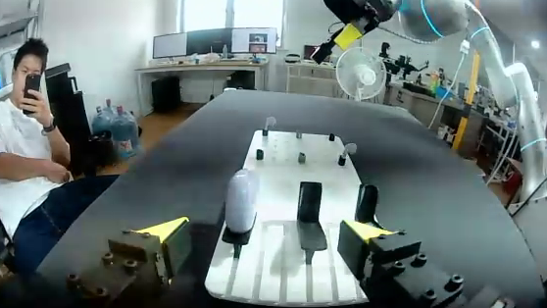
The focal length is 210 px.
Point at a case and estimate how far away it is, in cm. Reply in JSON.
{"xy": [241, 201], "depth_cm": 14.5}
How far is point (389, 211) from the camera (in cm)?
20.3
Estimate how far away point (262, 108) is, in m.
0.539
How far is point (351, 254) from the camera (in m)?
0.081
